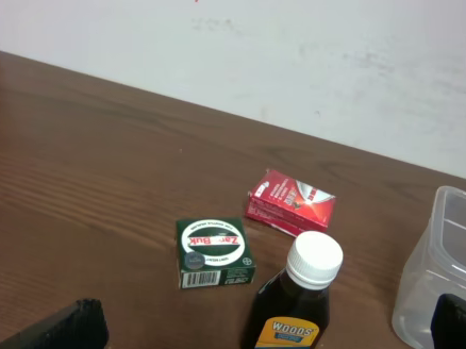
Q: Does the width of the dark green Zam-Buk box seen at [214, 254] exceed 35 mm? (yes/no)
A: Yes
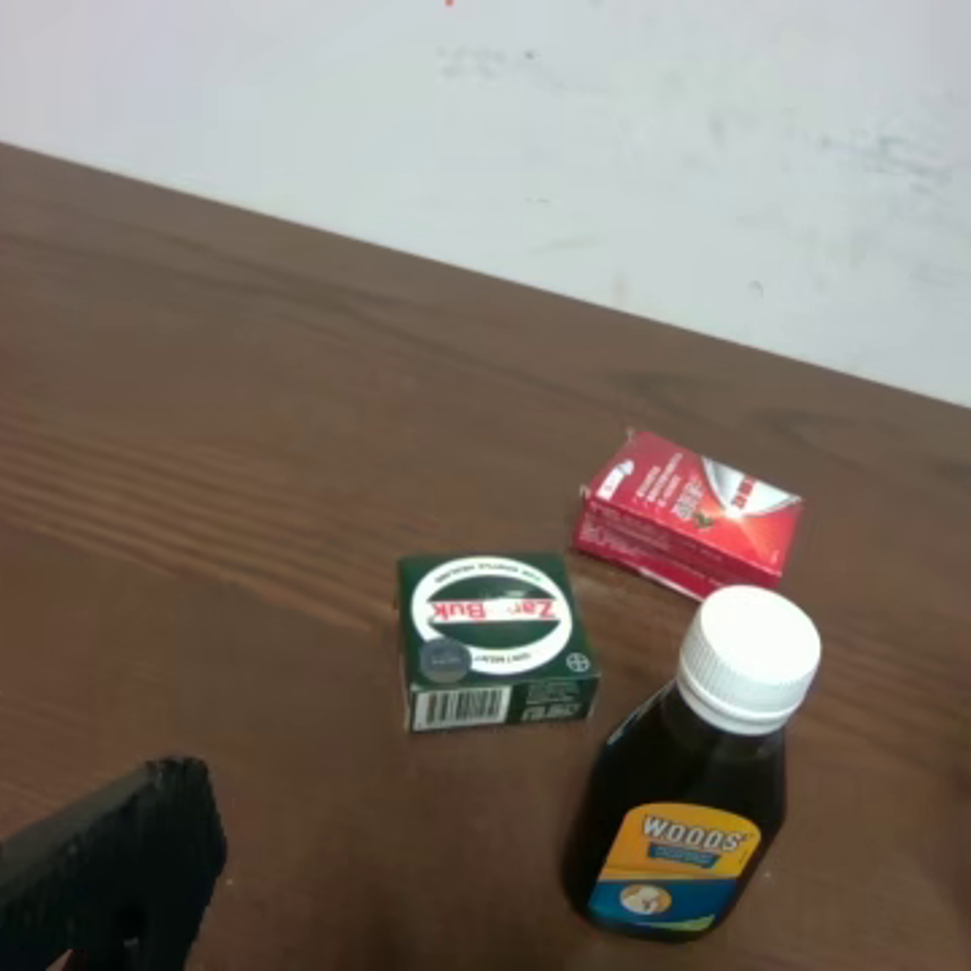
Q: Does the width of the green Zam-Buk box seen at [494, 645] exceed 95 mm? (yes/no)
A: No
